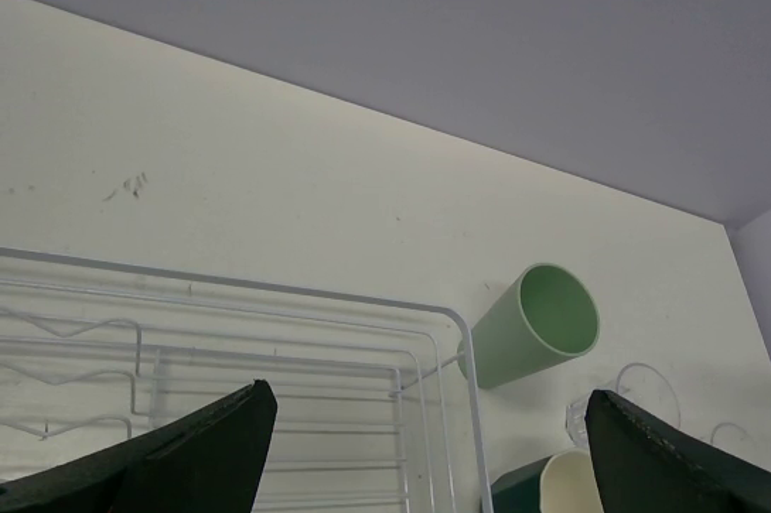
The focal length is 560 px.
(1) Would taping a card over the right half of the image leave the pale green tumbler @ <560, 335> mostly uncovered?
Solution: No.
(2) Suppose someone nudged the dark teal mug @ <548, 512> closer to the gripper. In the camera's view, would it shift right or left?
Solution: Left.
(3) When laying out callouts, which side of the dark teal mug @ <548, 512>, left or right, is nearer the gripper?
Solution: Left.
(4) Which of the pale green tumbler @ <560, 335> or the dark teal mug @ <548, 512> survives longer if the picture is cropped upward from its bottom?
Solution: The pale green tumbler.
